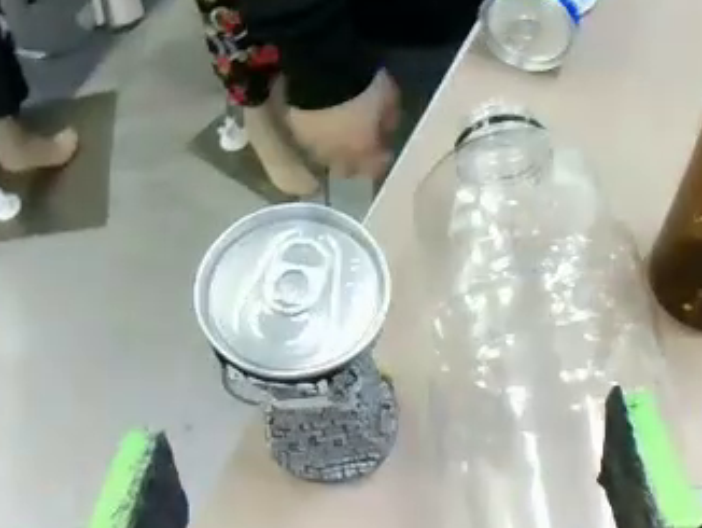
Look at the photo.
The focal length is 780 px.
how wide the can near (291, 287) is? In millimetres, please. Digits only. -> 41
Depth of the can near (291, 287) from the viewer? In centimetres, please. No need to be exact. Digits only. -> 20
